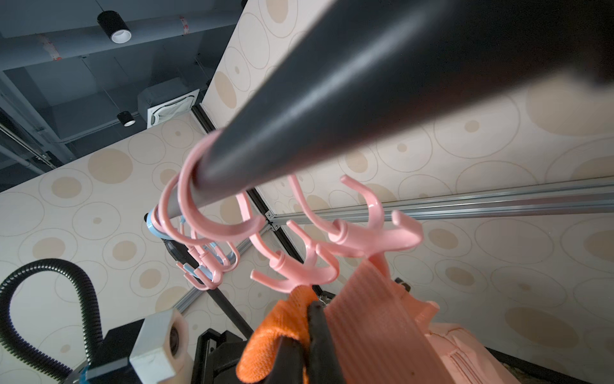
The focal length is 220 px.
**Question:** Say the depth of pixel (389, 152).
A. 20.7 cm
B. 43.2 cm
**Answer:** B

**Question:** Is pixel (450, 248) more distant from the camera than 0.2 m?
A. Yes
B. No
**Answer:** A

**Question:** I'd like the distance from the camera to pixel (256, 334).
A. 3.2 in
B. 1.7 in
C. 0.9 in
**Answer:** A

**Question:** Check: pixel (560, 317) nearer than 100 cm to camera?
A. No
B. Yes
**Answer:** B

